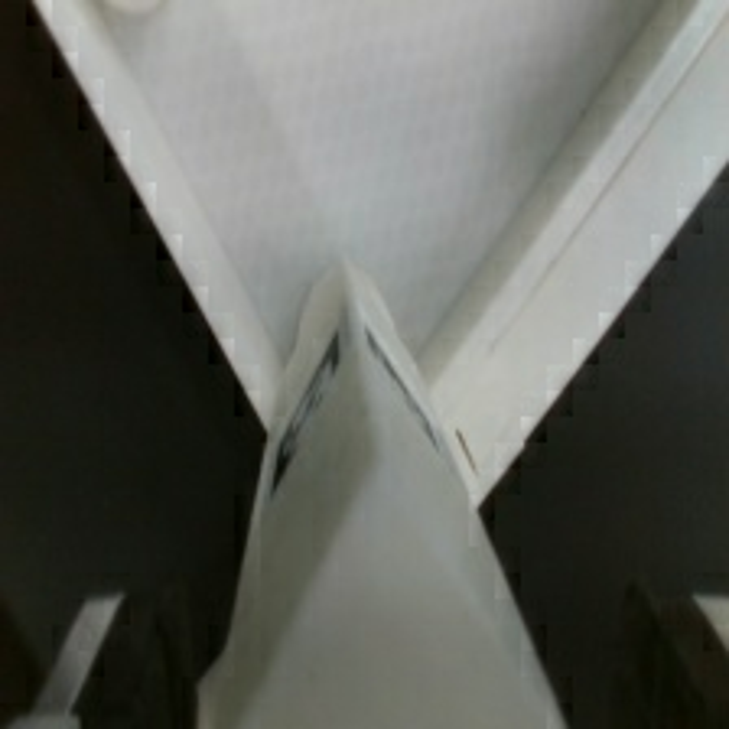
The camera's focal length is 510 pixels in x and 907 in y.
[request] Depth comparison between the point at 440,219 and the point at 346,392: which is farther?
[reply] The point at 440,219.
[request] So how far is the point at 183,476 from the point at 14,392?
[reply] 2.3 inches.
[request] What is the distance between the camera and the point at 711,346?
[reply] 7.7 inches.
[request] What distance separates the point at 183,476 from the camera?
[reply] 7.3 inches.
[request] Quick one: depth of the point at 613,577?
[reply] 8.1 inches.
[request] If I'm looking through this camera, how far away is the point at 522,610?
[reply] 8.0 inches.
[request] The point at 14,392 — depth?
[reply] 7.0 inches.
